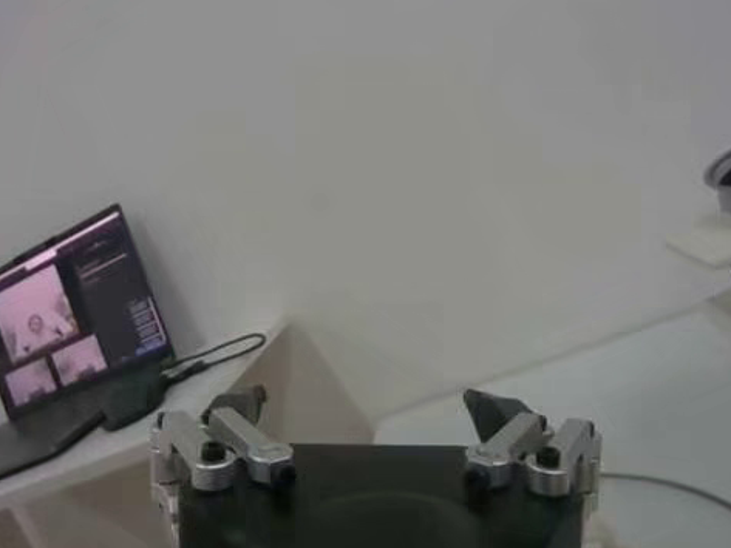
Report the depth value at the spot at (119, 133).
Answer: 77 cm.
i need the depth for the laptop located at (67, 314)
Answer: 83 cm.
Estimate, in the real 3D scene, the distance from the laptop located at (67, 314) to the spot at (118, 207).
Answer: 21 cm.
